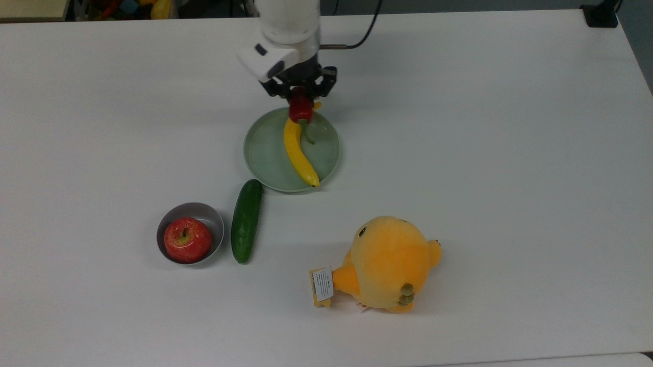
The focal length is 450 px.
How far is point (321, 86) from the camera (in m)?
0.822
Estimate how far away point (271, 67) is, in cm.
65.3
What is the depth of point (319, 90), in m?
0.821
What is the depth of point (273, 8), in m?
0.583
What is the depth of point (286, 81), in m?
0.772
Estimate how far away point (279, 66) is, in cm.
66.7
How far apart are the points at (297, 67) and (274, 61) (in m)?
0.060
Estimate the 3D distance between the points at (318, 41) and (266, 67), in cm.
9.0
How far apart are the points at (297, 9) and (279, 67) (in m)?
0.102
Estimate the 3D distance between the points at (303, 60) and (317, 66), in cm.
4.4
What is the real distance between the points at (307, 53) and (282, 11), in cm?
10.0
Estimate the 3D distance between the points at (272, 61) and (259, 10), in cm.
7.4
